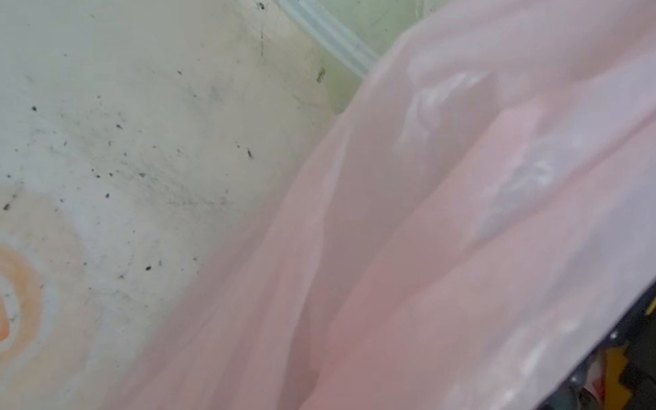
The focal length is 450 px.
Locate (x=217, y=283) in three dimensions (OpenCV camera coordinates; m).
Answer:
(-0.038, 0.026, 0.163)

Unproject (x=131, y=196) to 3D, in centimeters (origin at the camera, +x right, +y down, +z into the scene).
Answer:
(-6.6, -0.1, 16.5)

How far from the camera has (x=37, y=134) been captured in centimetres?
16.1

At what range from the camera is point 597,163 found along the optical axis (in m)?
0.06

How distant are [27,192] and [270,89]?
9.4 cm

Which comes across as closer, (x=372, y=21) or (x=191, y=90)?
(x=191, y=90)

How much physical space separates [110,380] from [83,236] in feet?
0.14

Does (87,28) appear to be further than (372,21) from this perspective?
No

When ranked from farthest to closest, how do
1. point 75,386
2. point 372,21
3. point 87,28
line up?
point 372,21, point 87,28, point 75,386

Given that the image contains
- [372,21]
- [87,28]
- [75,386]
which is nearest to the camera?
[75,386]

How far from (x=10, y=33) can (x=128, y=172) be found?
0.177 ft

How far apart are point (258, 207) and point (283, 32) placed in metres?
0.08

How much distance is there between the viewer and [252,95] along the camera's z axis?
19.8cm

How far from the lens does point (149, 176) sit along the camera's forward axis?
170 mm

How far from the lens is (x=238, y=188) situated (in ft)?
0.59

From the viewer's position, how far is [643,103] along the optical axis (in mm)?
66

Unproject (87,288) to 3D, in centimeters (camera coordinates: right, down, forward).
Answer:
(-7.4, 2.6, 15.0)

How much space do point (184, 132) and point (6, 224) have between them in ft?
0.20

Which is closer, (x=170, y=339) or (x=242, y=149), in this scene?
(x=170, y=339)

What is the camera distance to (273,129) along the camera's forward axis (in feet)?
0.64

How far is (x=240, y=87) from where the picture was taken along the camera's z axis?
197 millimetres

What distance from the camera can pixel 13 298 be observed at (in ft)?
0.47

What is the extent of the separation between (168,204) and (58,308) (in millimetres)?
46
